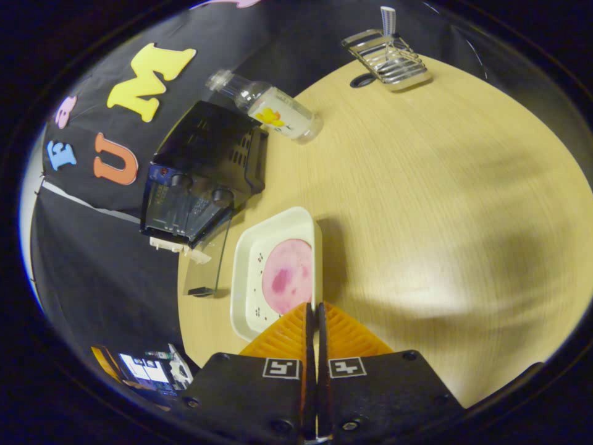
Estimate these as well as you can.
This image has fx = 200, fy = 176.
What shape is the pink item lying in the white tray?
Round
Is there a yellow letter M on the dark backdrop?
Yes, a yellow letter M is on the dark backdrop.
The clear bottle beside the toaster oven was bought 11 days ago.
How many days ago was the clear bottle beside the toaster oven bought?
The clear bottle was bought 11 days ago.
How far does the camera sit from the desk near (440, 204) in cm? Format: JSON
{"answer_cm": 11.6}
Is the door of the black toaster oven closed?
No, it's open.
